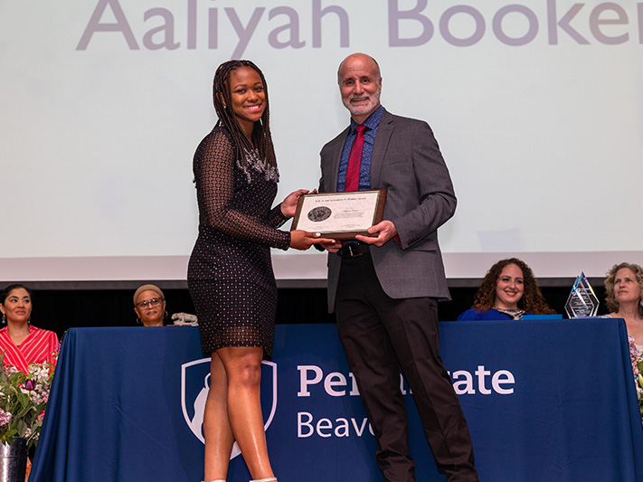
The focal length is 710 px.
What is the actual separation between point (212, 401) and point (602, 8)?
3406 millimetres

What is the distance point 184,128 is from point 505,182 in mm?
1941

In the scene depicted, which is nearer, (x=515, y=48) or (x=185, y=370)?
(x=185, y=370)

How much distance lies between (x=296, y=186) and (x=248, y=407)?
2232mm

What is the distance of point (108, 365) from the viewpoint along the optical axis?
261cm

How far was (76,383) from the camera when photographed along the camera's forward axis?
2.56m

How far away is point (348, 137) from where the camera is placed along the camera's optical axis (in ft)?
8.70

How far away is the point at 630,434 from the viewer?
248cm

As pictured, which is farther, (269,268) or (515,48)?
(515,48)

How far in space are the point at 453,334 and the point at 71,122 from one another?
280cm

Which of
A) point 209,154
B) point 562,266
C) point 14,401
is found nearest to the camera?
point 209,154

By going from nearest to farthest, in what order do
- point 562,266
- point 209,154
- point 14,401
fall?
point 209,154 → point 14,401 → point 562,266

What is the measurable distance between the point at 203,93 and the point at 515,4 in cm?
196

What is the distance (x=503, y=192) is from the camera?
13.8 ft

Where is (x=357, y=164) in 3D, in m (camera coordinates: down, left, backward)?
(-0.28, -0.13, -2.55)

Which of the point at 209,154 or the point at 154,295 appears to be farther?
the point at 154,295

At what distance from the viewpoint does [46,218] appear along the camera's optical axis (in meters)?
4.21

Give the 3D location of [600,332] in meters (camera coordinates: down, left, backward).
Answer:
(0.33, -1.01, -2.58)

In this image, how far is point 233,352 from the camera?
227 cm

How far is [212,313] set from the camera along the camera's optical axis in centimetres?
229

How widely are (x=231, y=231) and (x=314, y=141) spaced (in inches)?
83.5

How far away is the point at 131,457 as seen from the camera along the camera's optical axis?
2562mm

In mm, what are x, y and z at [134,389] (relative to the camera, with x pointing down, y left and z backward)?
(541, 682, -2599)
